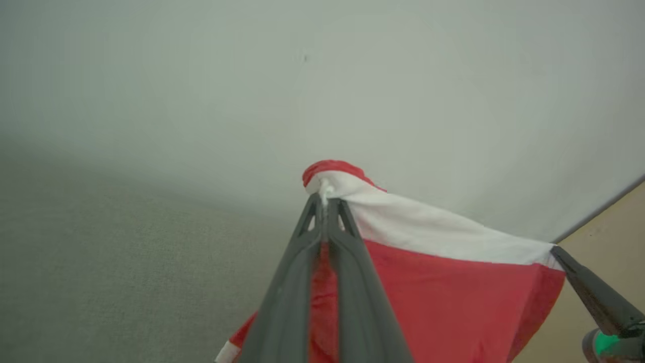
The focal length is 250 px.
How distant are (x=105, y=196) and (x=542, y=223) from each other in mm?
1379

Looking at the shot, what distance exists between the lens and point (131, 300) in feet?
0.715

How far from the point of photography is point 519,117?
589 millimetres

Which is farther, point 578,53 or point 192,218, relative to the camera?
point 578,53

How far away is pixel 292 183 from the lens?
543 mm

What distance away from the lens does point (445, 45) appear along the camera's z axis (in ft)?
1.424

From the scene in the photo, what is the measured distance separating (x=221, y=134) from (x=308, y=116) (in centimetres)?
16.1

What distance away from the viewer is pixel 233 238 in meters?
0.346

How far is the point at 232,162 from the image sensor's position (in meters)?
0.476

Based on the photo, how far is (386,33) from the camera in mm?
399

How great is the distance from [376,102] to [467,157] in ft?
1.084

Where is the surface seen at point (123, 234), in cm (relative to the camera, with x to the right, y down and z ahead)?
(-21.7, 6.6, 26.2)

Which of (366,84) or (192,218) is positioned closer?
(192,218)

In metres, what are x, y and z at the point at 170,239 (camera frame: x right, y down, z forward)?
(-0.180, 0.079, 0.290)

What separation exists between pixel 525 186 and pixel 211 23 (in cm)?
97.8

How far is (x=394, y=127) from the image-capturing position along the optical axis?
1.698 ft

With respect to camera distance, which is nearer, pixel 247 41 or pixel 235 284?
pixel 235 284
